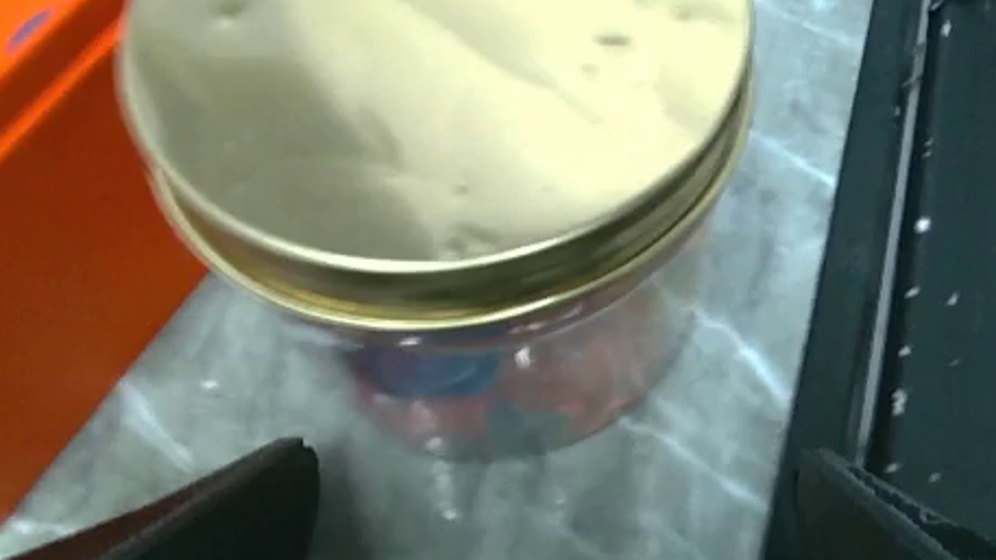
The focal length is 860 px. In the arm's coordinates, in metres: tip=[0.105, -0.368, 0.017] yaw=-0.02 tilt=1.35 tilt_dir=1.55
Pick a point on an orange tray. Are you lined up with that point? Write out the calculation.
Orange tray: pixel (40, 271)
Going straight down, the gripper lands at: (553, 466)
Gap right in the picture: about -0.080 m
Gap up in the picture: about 0.019 m
Picture right, in the arm's axes = (cos(yaw), sin(yaw)) = (cos(-0.02), sin(-0.02)) = (1.000, -0.020)
Picture up, in the arm's axes = (-sin(yaw), cos(yaw)) = (0.020, 1.000)
Move = gap right * picture right + gap up * picture up = -0.080 * (1.000, -0.020) + 0.019 * (0.020, 1.000) = (-0.080, 0.021) m
New position = tip + move = (0.105, -0.368) + (-0.080, 0.021) = (0.025, -0.347) m
Length of the move = sqrt((-0.080)^2 + 0.021^2) = 0.083 m
Lined up (within 0.02 m)? 0.083 >= 0.02, so no
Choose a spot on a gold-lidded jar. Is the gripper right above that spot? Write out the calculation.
Gold-lidded jar: pixel (432, 75)
Going straight down, the gripper lands at: (553, 466)
Gap right in the picture: about -0.015 m
Gap up in the picture: about 0.028 m
Picture right, in the arm's axes = (cos(yaw), sin(yaw)) = (cos(-0.02), sin(-0.02)) = (1.000, -0.020)
Picture up, in the arm's axes = (-sin(yaw), cos(yaw)) = (0.020, 1.000)
Move = gap right * picture right + gap up * picture up = -0.015 * (1.000, -0.020) + 0.028 * (0.020, 1.000) = (-0.014, 0.028) m
New position = tip + move = (0.105, -0.368) + (-0.014, 0.028) = (0.091, -0.340) m
Length of the move = sqrt((-0.014)^2 + 0.028^2) = 0.031 m
Lined up (within 0.02 m)? 0.031 >= 0.02, so no
